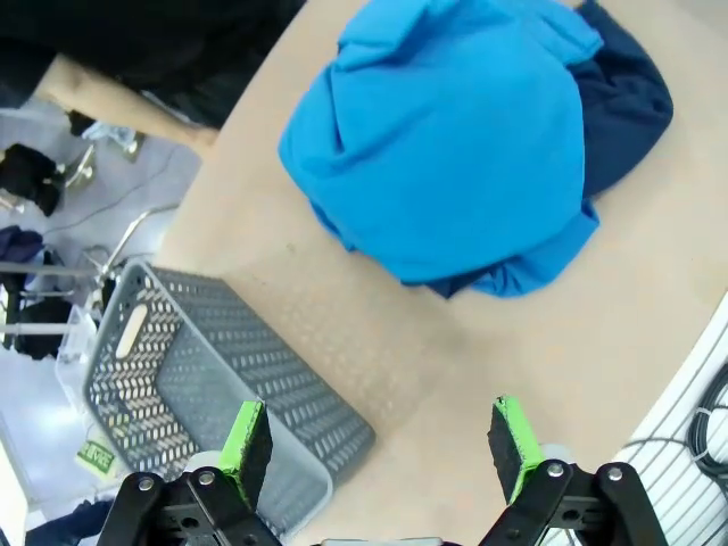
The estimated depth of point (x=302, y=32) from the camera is 46.5 cm.
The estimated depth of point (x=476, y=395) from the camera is 37.4 cm.
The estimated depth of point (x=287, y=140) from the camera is 34.7 cm.
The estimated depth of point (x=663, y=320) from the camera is 31.1 cm.
